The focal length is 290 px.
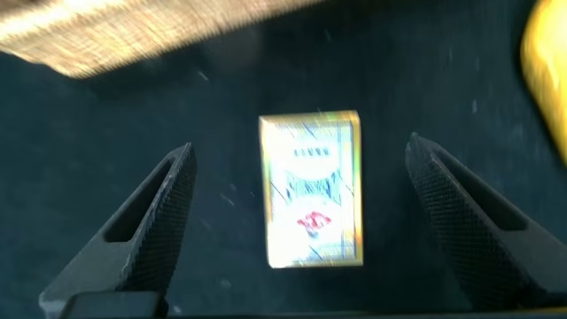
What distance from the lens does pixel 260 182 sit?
197 mm

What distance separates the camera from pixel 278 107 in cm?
18.8

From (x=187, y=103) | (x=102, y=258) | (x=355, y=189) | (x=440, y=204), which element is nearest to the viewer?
(x=102, y=258)

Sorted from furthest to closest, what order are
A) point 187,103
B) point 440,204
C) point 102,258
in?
point 187,103 > point 440,204 > point 102,258

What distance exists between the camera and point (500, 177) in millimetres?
189

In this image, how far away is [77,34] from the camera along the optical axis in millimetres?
148

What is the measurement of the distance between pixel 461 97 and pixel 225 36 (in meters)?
0.159

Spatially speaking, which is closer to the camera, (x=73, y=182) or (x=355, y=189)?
(x=355, y=189)

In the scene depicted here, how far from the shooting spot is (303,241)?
0.582ft

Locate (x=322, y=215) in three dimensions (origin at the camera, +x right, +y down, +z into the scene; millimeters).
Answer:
(27, 35, 173)

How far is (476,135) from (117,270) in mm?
211

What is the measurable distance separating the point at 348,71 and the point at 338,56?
1.1 cm

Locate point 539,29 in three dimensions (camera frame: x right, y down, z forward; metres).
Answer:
(0.149, -0.073, 0.162)

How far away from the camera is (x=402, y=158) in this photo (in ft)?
0.612

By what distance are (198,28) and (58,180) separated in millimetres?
146

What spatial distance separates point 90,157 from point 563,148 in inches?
12.27

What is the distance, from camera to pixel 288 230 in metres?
0.175

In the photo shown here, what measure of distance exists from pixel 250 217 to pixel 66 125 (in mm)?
144

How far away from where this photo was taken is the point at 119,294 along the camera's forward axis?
65 millimetres

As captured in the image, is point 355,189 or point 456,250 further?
point 355,189

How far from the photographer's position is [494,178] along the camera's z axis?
189 millimetres

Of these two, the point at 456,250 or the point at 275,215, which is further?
the point at 275,215

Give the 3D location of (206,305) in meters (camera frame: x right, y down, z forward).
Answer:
(-0.051, 0.106, 0.206)
